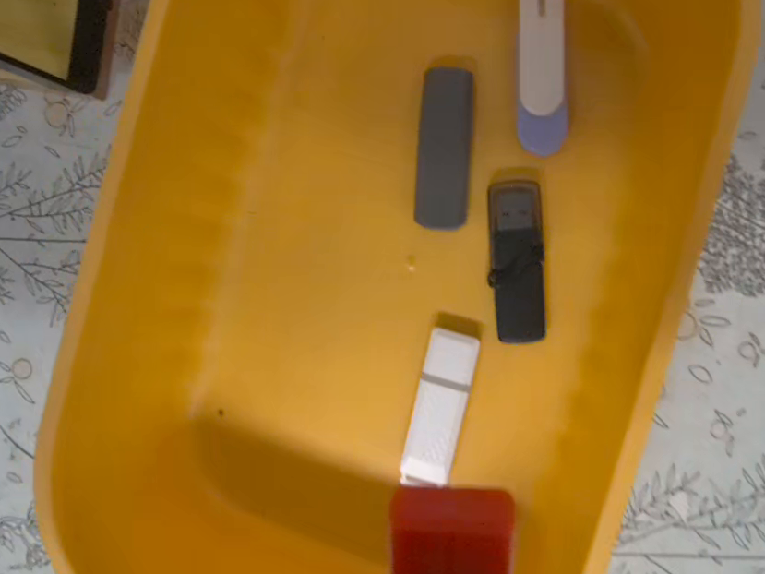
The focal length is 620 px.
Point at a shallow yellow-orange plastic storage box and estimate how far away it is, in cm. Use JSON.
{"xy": [107, 335], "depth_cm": 19.5}
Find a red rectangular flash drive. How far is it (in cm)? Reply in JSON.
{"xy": [450, 546], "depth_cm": 8.3}
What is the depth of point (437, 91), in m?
0.225
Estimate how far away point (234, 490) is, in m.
0.242
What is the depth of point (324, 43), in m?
0.238
